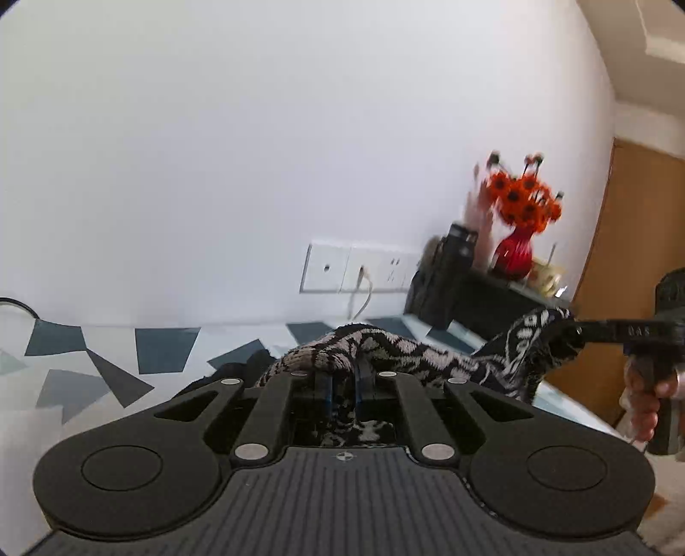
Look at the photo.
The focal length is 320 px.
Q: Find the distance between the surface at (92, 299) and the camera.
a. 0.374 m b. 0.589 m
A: a
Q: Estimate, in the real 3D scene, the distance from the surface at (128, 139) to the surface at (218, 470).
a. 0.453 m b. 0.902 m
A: a
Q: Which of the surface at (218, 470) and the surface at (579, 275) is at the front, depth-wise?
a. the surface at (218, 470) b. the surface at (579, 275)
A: a
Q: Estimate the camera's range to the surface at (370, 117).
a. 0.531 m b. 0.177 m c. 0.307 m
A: a
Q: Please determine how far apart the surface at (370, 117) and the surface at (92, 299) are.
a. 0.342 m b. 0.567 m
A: b
